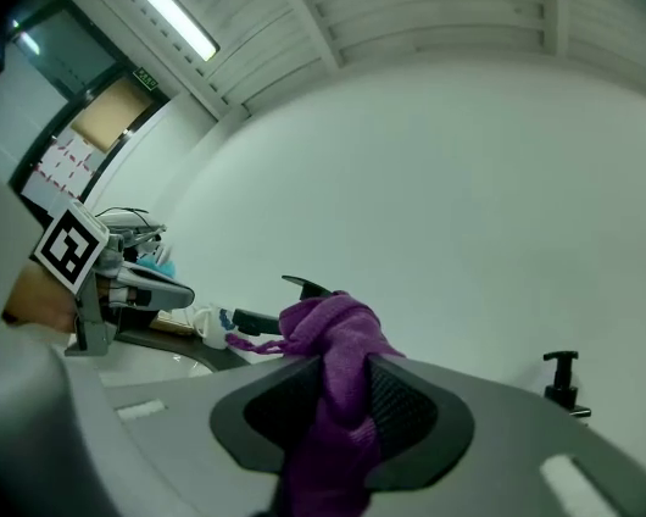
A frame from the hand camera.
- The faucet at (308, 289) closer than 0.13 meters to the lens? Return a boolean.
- false
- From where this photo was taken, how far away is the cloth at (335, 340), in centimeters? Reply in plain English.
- The range from the camera to the cloth at (335, 340) is 10.1 centimeters.
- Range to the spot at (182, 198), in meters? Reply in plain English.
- The distance between the lens and the spot at (182, 198) is 1.593 meters.
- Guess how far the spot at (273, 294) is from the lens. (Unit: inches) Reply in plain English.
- The spot at (273, 294) sits 16.2 inches from the camera.
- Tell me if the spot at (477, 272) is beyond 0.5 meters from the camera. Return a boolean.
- false
